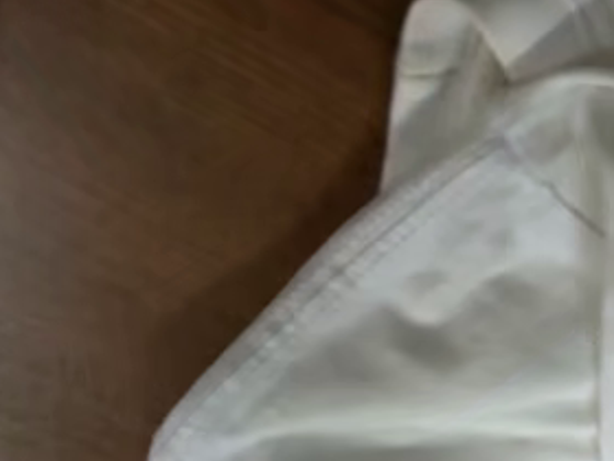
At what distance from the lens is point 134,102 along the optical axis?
175 millimetres

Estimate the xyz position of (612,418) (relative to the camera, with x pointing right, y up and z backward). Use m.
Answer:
(0.081, -0.050, -0.176)

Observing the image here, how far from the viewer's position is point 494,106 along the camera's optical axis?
158 millimetres

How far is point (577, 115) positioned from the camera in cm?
15.6

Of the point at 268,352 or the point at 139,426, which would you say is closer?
the point at 268,352

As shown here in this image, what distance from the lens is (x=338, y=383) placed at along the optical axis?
186mm

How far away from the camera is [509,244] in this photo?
0.169m

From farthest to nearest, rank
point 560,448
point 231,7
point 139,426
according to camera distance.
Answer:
point 139,426 → point 560,448 → point 231,7

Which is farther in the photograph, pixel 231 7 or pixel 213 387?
pixel 213 387

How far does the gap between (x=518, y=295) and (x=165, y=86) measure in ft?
0.318

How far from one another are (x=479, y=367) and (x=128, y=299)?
9.2 cm

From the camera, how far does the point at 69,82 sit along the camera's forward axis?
0.177 meters

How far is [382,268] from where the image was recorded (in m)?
0.173

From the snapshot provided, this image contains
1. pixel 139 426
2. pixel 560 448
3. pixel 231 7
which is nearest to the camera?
pixel 231 7

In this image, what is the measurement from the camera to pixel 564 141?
158 mm

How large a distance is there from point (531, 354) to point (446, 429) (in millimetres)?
32

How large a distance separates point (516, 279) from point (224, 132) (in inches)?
3.08

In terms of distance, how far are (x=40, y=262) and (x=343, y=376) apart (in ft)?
0.268

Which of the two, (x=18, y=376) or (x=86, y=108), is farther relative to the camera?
(x=18, y=376)

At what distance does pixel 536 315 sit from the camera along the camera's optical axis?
0.173 m

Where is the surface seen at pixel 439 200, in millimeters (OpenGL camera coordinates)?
(31, 7, -165)

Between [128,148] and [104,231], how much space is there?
0.91 inches

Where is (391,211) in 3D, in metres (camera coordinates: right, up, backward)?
(0.020, 0.004, -0.167)
